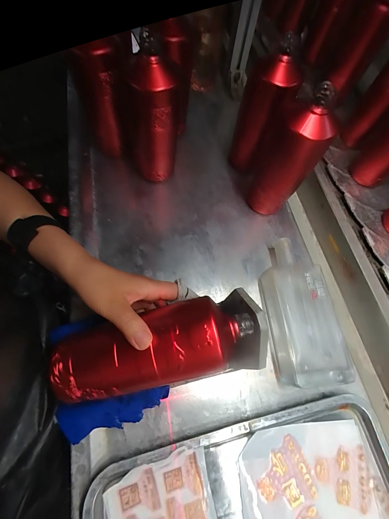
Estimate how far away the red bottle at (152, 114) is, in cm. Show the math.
Opposite edges: (150, 32), (149, 181)
Physical span ~ 25.2 cm
Span in the image = sqrt((150 - 149)**2 + (181 - 32)**2) = 149 px
Focal length ~ 240 px
Depth = focal length * physical span / span in the image = 240 * 25.2 / 149 = 40.6 cm
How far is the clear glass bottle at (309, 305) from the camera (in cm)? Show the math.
Opposite edges: (278, 239), (321, 387)
Physical span ~ 24.4 cm
Span in the image = sqrt((321 - 278)**2 + (387 - 239)**2) = 154 px
Depth = focal length * physical span / span in the image = 240 * 24.4 / 154 = 38.0 cm
